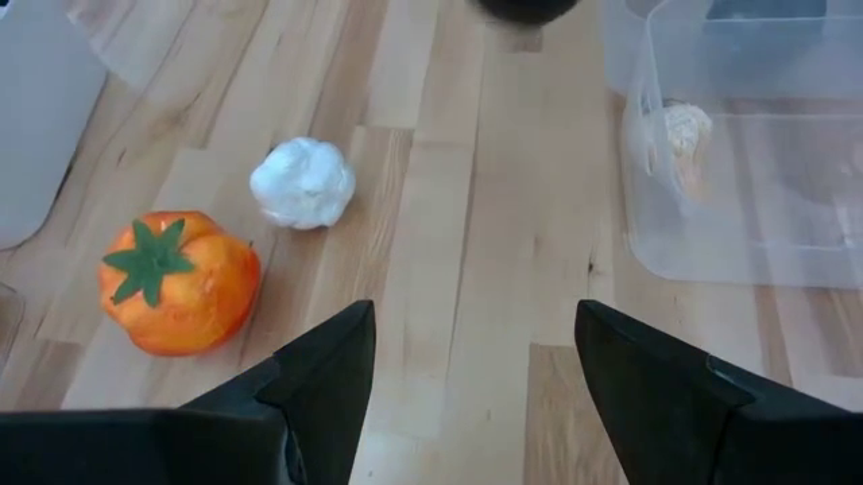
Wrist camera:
1. Looking at the picture, what's the actual width of the garlic located at (304, 181)?
A. 57 millimetres
B. 119 millimetres
A
2. Between the fruit located at (178, 268) and the garlic located at (304, 181), what's the distance?
A. 123 millimetres
B. 79 millimetres
C. 192 millimetres
D. 298 millimetres
B
3. Depth of the garlic located at (304, 181) from the viewer?
A. 250 millimetres
B. 30 millimetres
C. 124 millimetres
D. 61 millimetres
A
4. Please work out how wide the fruit located at (178, 268) is.
A. 75 millimetres
B. 48 millimetres
C. 30 millimetres
D. 119 millimetres
A
5. Depth estimate for the fruit located at (178, 268), please.
A. 213 millimetres
B. 115 millimetres
A
